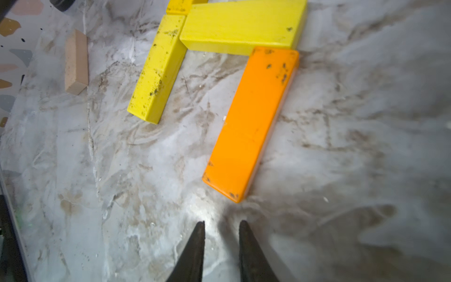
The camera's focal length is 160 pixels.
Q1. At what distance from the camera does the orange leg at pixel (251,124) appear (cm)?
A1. around 9 centimeters

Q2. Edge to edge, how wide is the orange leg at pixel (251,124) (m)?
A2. around 0.03 meters

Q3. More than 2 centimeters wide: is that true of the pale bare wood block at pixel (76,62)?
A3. yep

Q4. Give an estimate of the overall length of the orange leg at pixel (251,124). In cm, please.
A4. around 9 centimeters

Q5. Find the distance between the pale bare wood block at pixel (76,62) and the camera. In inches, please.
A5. around 8 inches

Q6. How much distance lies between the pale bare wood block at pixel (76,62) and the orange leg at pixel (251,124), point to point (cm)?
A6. around 26 centimeters

